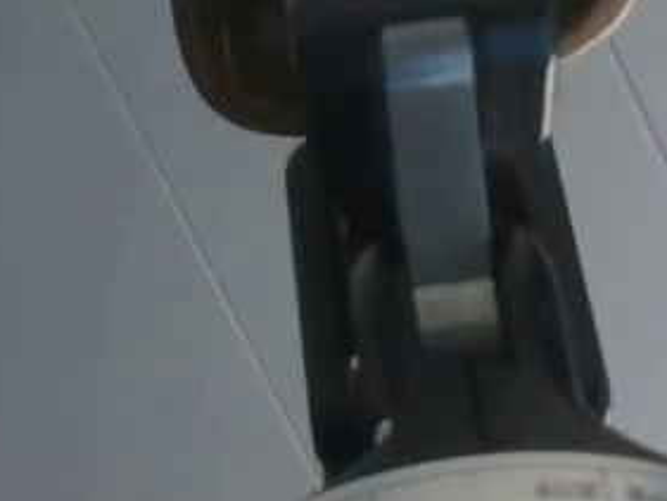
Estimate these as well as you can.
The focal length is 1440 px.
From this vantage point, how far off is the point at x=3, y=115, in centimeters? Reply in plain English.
The point at x=3, y=115 sits 132.5 cm from the camera.
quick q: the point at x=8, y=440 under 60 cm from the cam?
No
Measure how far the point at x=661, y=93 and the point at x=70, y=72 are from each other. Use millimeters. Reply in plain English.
The point at x=70, y=72 lies at a distance from the point at x=661, y=93 of about 518 mm.
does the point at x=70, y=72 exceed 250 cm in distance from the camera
No
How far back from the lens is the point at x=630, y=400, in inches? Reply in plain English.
The point at x=630, y=400 is at a depth of 51.3 in.
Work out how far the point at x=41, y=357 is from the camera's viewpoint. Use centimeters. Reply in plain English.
In camera coordinates, the point at x=41, y=357 has a depth of 136.0 cm.
